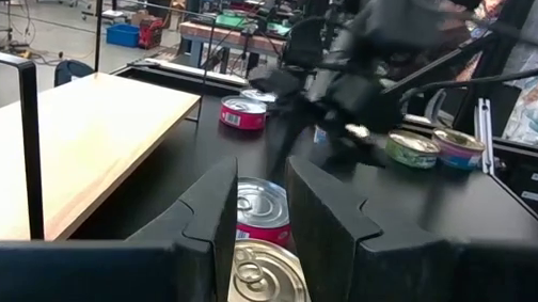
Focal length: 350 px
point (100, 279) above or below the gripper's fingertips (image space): below
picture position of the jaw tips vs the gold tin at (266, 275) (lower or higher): higher
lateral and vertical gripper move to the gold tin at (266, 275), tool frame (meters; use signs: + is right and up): 0.015, -0.152
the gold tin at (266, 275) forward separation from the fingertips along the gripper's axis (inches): 4.3
